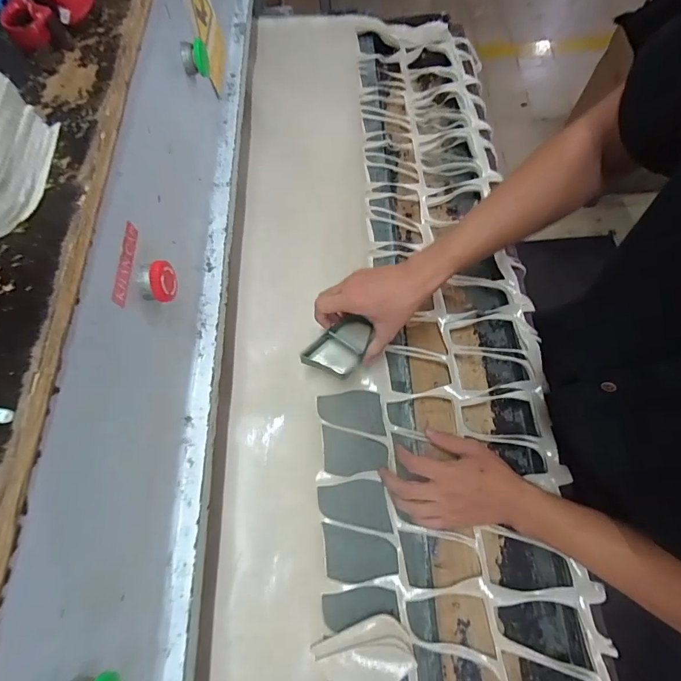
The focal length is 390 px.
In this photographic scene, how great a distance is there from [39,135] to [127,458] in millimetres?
303

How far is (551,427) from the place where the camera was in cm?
47.2

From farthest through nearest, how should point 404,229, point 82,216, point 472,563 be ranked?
point 404,229 → point 472,563 → point 82,216

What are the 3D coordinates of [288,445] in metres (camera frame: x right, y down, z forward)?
(-0.069, 0.140, 0.514)

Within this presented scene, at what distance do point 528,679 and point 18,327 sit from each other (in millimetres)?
586

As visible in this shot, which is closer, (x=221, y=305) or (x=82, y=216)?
(x=82, y=216)

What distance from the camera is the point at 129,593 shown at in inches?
14.28

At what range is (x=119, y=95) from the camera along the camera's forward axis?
1.111 feet

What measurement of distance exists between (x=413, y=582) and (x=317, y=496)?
6.02 inches

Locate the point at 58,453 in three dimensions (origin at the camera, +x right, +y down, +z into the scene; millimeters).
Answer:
(-280, 113, 383)

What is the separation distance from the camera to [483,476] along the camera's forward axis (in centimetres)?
44.1

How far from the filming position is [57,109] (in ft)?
1.094

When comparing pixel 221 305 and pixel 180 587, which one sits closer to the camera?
pixel 180 587

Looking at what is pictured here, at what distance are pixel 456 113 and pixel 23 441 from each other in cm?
77.0

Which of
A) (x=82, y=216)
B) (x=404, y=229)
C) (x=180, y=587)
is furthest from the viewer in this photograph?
(x=404, y=229)

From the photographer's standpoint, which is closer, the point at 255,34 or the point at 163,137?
the point at 163,137

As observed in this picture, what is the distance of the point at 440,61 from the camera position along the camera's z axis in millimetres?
743

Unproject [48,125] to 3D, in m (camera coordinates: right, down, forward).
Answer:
(-0.240, -0.176, 0.322)

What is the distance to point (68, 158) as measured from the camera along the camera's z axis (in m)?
0.307

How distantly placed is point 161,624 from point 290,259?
1.653ft

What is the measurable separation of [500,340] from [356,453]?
0.262 metres

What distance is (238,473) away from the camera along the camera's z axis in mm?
493

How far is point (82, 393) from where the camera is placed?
0.405 m
